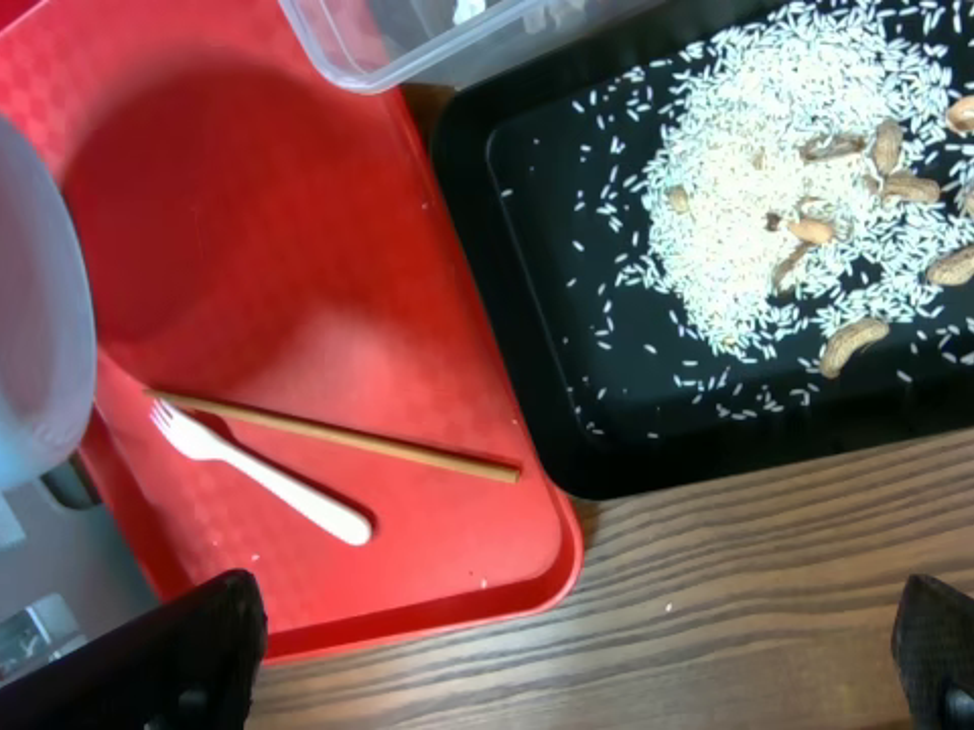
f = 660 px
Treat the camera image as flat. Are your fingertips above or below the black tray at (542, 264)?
below
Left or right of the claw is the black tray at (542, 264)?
left
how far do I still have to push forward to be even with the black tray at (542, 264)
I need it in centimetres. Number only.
23.4
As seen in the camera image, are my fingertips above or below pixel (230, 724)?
above
